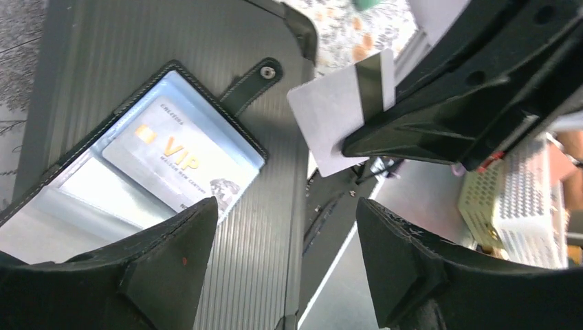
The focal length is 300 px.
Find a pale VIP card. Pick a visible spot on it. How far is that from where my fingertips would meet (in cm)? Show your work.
Where the fingertips would meet: at (288, 205), depth: about 14.9 cm
Pale VIP card: at (163, 151), depth: about 19.3 cm
Forward = object depth - fingertip depth = 19.3 - 14.9 = 4.4 cm
Right of the fingertips: about -8.3 cm
Down from the fingertips: about -3.0 cm
Straight-line distance = sqrt(forward^2 + right^2 + down^2) = sqrt(4.4^2 + (-8.3)^2 + (-3.0)^2) = 9.9 cm
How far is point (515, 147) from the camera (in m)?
0.172
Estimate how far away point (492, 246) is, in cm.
77.6
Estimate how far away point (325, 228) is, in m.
0.444
